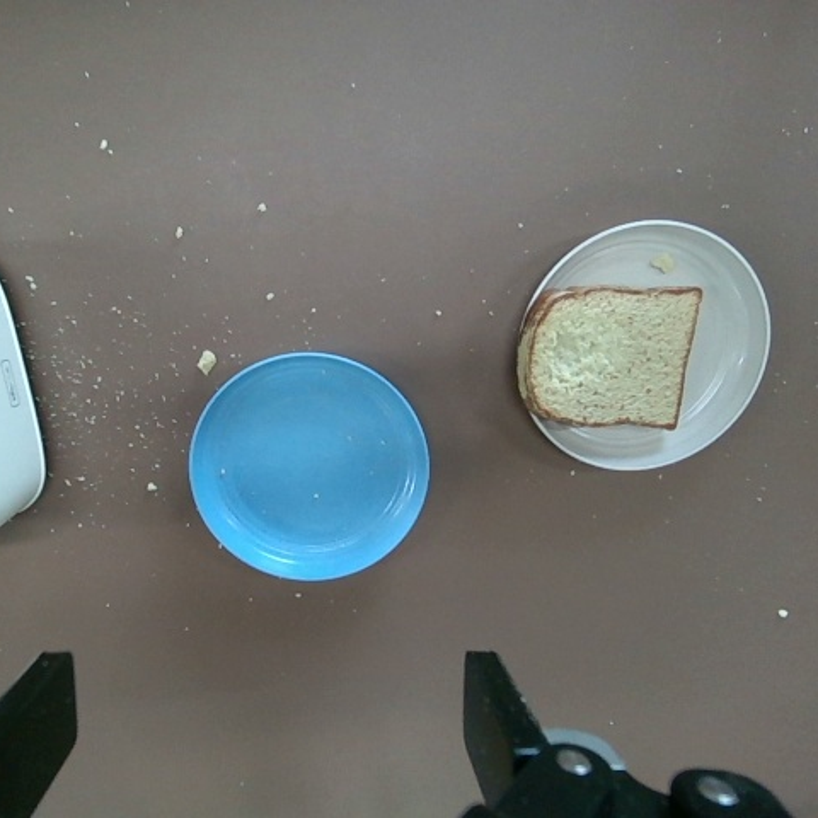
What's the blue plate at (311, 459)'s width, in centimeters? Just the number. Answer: 19.7
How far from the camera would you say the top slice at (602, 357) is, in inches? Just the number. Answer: 19.9
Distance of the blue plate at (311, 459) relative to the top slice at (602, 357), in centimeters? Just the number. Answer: 24.5
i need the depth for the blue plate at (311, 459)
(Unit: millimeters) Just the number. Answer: 561
